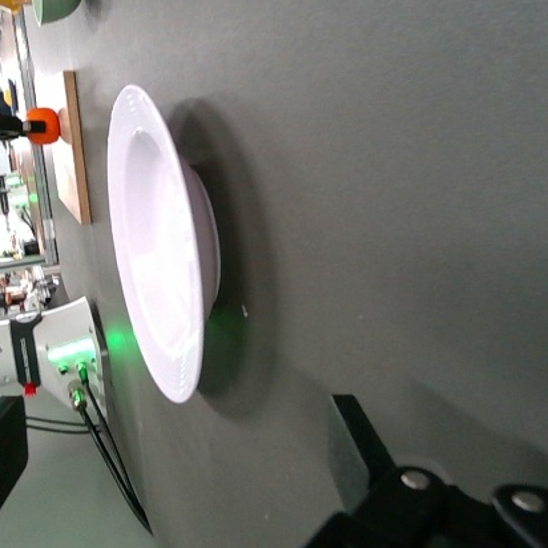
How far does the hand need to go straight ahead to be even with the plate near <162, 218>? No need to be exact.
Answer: About 24cm
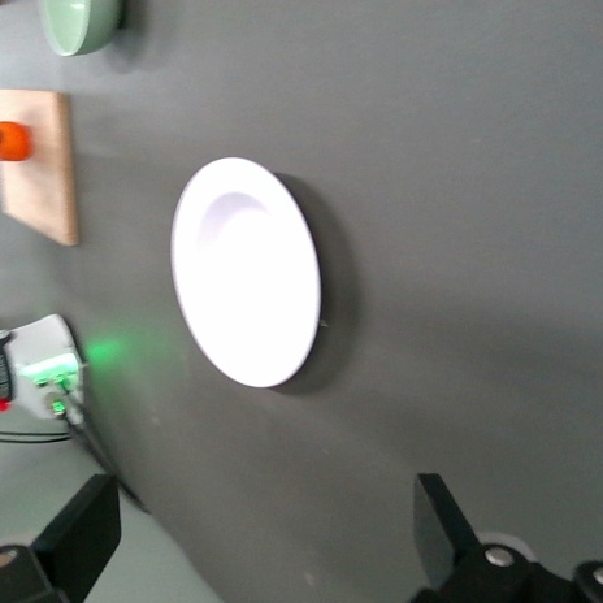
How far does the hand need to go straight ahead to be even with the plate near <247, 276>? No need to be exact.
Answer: About 35cm
